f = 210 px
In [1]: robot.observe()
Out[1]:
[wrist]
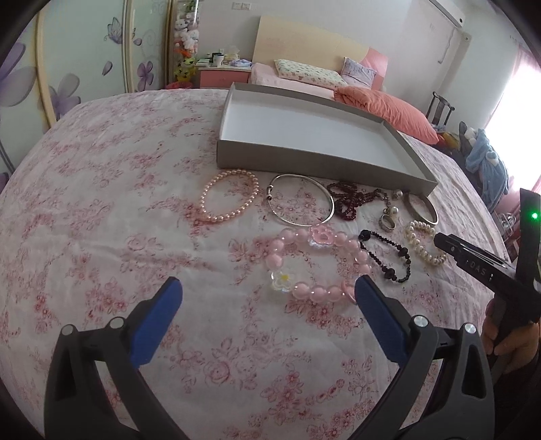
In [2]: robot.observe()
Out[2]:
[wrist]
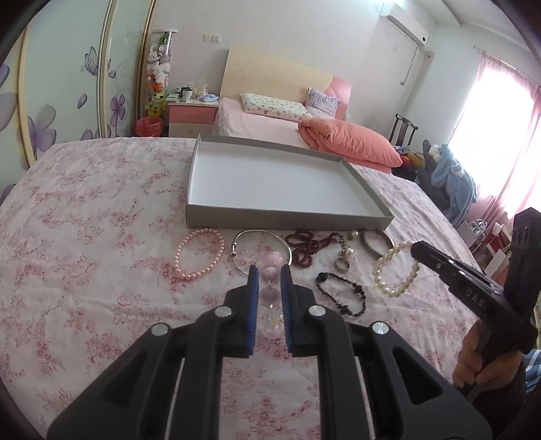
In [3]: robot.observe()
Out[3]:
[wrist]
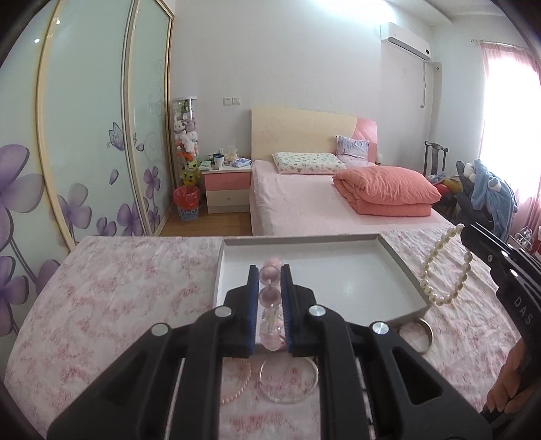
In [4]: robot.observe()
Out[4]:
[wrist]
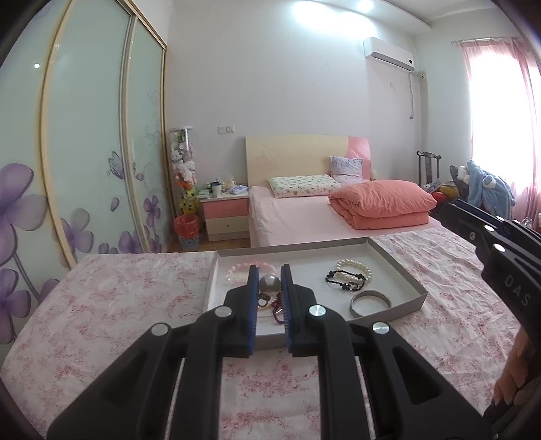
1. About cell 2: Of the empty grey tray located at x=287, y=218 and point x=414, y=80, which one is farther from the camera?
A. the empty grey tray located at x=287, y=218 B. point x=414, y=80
B. point x=414, y=80
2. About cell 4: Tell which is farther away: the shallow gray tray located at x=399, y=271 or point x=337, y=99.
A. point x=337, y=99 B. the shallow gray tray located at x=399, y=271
A. point x=337, y=99
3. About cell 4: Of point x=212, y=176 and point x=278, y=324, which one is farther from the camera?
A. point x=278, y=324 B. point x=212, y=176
B. point x=212, y=176
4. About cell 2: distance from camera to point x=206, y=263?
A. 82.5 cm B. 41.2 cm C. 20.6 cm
C. 20.6 cm
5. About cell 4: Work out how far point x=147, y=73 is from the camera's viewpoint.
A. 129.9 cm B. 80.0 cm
A. 129.9 cm
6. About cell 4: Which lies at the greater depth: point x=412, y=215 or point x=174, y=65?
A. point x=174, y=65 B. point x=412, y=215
A. point x=174, y=65
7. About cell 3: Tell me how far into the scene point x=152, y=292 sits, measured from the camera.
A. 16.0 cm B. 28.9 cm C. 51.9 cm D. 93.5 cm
B. 28.9 cm
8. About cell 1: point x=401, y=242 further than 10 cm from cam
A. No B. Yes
B. Yes
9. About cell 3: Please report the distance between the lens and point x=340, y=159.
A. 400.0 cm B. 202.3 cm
B. 202.3 cm
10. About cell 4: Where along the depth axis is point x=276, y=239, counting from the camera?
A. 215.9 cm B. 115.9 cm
B. 115.9 cm
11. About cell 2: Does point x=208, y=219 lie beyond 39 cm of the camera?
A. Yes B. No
B. No
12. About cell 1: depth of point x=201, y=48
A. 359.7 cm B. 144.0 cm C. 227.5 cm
B. 144.0 cm
